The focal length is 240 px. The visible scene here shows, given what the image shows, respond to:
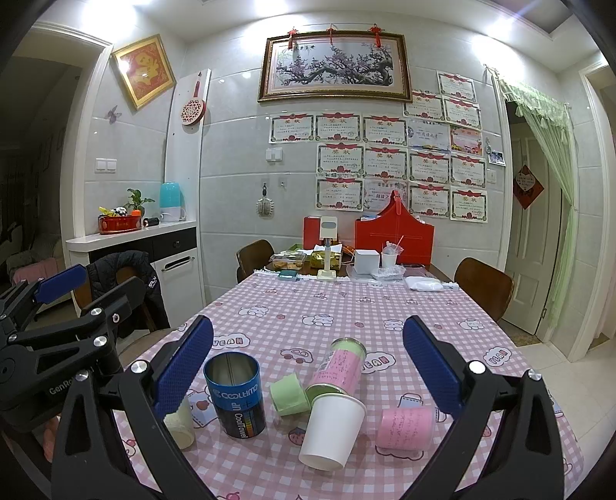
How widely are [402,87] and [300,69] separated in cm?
65.0

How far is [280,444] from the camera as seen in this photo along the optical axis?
229 mm

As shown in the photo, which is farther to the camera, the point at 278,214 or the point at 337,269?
the point at 278,214

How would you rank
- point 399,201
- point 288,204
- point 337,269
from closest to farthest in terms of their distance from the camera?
point 337,269, point 399,201, point 288,204

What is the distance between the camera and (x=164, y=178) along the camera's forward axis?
1510 mm

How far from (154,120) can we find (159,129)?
89 millimetres

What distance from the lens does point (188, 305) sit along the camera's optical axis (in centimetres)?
146.8

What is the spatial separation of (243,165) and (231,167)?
0.086 meters

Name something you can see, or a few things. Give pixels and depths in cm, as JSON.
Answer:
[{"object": "green cup", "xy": [290, 394], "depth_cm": 27.2}, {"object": "blue cup", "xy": [236, 394], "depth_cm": 21.0}, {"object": "white paper cup", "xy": [331, 431], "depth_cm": 20.5}]

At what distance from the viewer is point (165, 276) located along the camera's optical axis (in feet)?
4.081

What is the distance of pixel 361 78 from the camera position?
3.777 feet

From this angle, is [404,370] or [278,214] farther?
[278,214]

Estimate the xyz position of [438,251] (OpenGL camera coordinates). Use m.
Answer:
(0.794, -0.005, -1.282)

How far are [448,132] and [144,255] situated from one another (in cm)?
178.3

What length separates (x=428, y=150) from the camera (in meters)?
1.182

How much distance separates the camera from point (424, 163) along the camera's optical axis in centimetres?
120.3

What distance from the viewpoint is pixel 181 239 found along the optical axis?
139.5 cm

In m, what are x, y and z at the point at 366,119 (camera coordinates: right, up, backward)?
(0.348, 0.770, -1.220)
